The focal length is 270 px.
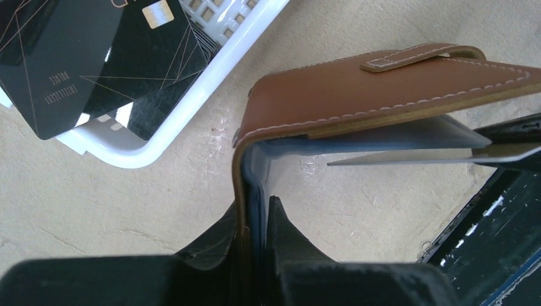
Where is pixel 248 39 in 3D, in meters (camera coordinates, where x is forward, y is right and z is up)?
(0.111, -0.011, 0.047)

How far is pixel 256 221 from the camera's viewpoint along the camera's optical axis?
80mm

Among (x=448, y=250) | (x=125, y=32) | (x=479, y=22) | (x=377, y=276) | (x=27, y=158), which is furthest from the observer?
(x=448, y=250)

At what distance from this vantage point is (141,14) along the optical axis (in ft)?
0.373

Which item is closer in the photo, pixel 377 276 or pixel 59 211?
pixel 377 276

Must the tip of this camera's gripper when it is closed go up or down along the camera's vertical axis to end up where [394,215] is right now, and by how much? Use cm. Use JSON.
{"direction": "down", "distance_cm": 2.0}

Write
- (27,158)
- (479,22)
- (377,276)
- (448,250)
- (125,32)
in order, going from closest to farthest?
(377,276) < (125,32) < (479,22) < (27,158) < (448,250)

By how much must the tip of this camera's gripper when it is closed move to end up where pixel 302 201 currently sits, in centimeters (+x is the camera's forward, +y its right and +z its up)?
(4.4, 2.7, -0.8)

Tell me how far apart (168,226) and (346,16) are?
0.179 meters

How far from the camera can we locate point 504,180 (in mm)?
188

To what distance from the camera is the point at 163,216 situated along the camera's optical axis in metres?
0.194

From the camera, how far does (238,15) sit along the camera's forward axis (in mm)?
143

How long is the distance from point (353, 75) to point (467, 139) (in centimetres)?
4.5

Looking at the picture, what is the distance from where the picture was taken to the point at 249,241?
0.080 m

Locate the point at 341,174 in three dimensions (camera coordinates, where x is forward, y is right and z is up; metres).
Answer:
(0.185, 0.045, -0.013)

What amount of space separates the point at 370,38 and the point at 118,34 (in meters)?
0.126

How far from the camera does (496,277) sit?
21.9 centimetres

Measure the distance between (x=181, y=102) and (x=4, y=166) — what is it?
0.484 feet

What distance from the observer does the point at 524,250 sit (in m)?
0.208

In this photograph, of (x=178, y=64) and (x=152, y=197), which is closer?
(x=178, y=64)

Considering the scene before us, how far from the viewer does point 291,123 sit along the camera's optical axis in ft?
0.226

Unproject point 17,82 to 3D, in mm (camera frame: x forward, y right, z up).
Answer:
(117, -111, 31)

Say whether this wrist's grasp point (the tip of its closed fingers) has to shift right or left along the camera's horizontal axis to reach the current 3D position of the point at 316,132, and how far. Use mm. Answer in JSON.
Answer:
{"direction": "right", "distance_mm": 18}

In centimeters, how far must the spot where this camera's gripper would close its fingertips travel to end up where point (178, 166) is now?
6.6

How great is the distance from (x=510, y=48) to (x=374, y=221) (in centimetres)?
13.4

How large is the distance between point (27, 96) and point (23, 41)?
0.023 m

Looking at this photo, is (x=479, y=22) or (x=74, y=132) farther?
(x=479, y=22)
